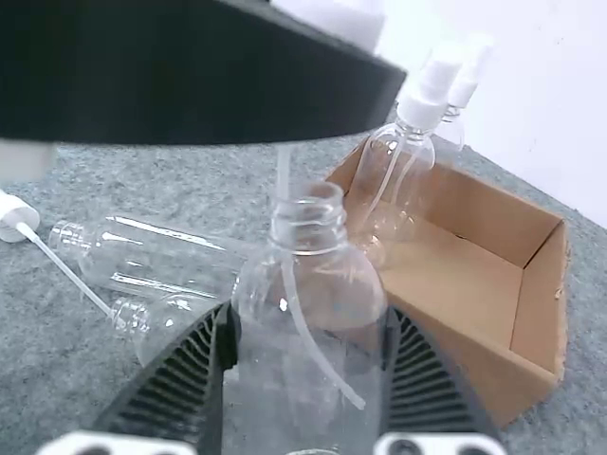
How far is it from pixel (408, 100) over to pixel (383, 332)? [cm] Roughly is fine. around 15cm
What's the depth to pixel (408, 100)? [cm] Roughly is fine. around 23cm
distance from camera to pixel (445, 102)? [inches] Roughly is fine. around 9in
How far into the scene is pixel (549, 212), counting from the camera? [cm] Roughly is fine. around 31cm
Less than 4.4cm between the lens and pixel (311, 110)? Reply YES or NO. NO
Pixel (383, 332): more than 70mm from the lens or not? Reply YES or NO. YES
